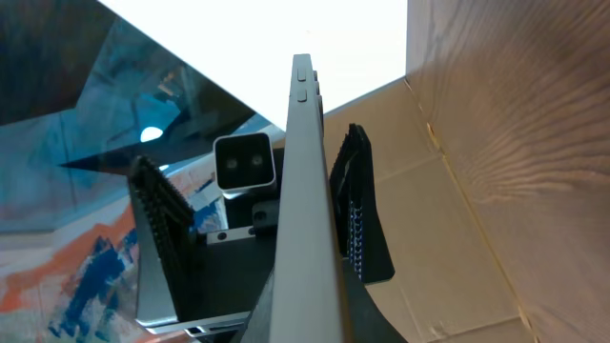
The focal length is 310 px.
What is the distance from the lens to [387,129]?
768 mm

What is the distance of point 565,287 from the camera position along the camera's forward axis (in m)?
0.38

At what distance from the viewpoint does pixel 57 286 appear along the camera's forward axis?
1.02m

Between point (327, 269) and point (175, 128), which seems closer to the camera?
point (327, 269)

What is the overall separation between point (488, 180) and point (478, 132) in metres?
0.10

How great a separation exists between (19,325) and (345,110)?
4.226 ft

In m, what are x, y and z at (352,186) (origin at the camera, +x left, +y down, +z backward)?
(-0.021, 0.007, -0.130)

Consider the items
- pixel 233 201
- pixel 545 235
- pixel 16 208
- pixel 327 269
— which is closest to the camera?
pixel 327 269

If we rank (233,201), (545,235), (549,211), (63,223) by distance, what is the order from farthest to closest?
(63,223), (545,235), (549,211), (233,201)

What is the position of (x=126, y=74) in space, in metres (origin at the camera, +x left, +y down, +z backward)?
(0.291, -0.158, -0.507)

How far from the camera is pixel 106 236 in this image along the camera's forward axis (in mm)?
988

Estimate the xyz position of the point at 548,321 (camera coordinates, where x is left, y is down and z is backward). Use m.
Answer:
(-0.409, 0.252, -0.508)

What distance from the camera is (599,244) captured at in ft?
0.91

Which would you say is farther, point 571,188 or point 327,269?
point 571,188

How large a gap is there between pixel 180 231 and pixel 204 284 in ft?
0.10

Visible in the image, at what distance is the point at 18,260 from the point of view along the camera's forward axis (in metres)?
1.06

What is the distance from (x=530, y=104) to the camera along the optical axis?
11.26 inches

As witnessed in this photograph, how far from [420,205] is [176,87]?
0.59 meters

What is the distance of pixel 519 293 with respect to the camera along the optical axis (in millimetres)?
609

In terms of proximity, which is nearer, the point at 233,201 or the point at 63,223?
the point at 233,201

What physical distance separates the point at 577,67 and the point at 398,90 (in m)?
0.58

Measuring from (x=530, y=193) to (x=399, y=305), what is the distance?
17.96 inches

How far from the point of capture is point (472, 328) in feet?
2.21
